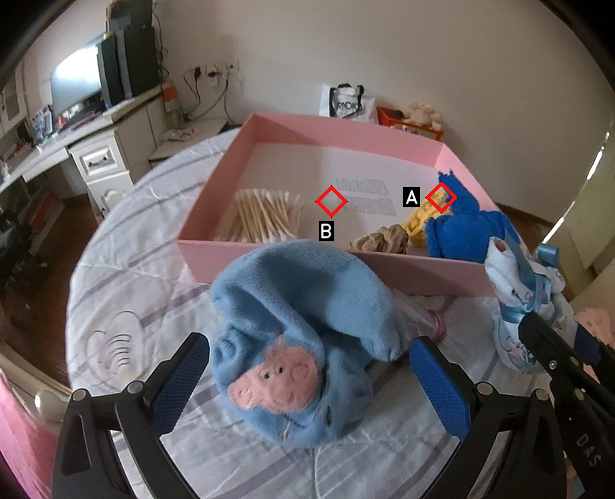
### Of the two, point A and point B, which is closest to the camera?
point A

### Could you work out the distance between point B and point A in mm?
121 mm

